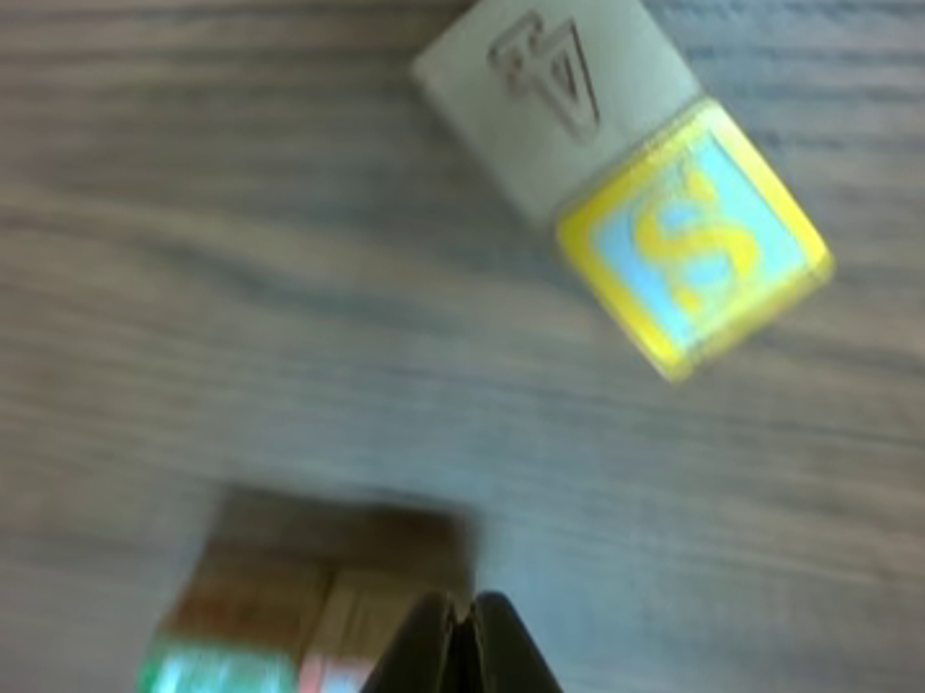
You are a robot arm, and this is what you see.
[INFO] which nearer the green-edged block or the yellow-faced cube: the yellow-faced cube
[INFO] the green-edged block located at <215, 691> to the yellow-faced cube located at <698, 254> straight line: 11.5 cm
[INFO] the yellow-faced cube width, estimated: 2.9 cm
